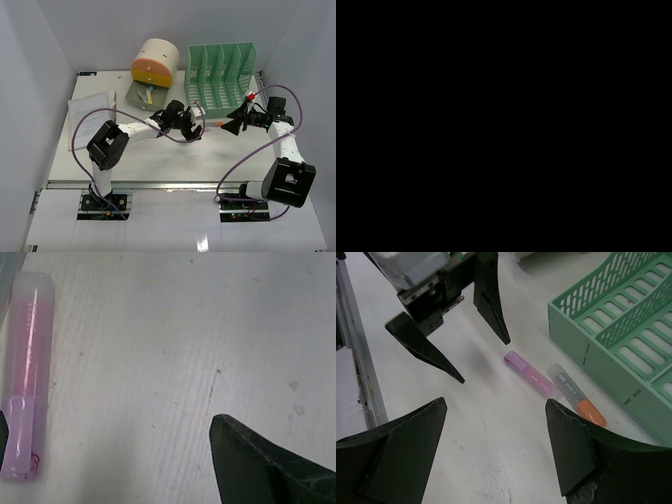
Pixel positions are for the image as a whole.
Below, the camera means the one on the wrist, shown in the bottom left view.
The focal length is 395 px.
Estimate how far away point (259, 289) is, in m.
0.25
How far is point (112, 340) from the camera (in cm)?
23.7
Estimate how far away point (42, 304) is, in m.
0.23
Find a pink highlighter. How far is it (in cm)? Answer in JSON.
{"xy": [28, 374], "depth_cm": 21.8}
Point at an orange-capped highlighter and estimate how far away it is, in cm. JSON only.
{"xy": [3, 254], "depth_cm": 22.9}
